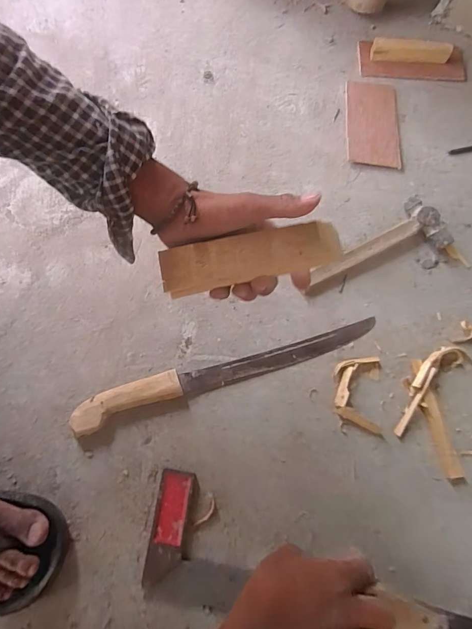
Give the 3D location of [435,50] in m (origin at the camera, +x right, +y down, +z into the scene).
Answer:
(0.398, -0.531, 0.696)

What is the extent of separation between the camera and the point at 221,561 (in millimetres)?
483

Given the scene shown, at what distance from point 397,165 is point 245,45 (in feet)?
1.307

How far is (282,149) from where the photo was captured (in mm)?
638

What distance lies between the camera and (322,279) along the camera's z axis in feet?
1.873

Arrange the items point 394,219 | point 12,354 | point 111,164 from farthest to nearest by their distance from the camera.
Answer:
1. point 394,219
2. point 12,354
3. point 111,164

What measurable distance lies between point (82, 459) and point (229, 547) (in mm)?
210

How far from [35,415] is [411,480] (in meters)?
0.500

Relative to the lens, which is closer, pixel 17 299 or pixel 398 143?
pixel 17 299

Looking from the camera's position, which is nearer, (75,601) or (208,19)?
(75,601)

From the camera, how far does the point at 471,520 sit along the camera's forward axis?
0.521m

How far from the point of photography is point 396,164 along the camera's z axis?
25.45 inches

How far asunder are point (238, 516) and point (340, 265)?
368 mm

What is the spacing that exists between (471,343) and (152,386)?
0.461 m

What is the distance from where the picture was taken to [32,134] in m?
0.237

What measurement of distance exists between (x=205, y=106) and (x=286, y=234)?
1.609 feet

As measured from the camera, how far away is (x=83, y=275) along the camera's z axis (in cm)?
55.5

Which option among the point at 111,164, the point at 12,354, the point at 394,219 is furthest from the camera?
the point at 394,219

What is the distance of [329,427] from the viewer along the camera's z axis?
0.533 m

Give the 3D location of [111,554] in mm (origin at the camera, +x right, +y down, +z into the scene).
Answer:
(-154, 281, 476)

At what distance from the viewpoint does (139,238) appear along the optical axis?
57.1 cm

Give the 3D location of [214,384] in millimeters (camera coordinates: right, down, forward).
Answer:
(-34, 92, 529)

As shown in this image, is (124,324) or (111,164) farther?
(124,324)
